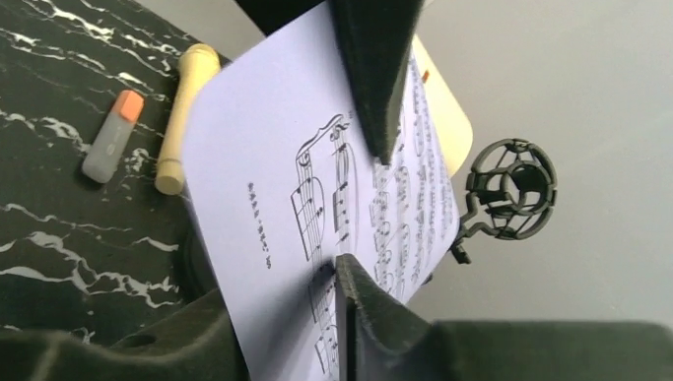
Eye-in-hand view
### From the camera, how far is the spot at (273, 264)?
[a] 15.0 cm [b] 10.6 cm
[b] 10.6 cm

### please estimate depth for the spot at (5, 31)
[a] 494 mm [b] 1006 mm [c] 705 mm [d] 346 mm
[d] 346 mm

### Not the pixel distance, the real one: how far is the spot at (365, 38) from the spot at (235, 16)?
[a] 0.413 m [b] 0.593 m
[b] 0.593 m

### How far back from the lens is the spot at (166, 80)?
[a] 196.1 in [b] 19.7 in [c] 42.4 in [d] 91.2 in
[b] 19.7 in

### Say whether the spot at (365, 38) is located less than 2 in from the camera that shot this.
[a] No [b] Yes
[a] No

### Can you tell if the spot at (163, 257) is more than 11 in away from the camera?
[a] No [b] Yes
[b] Yes

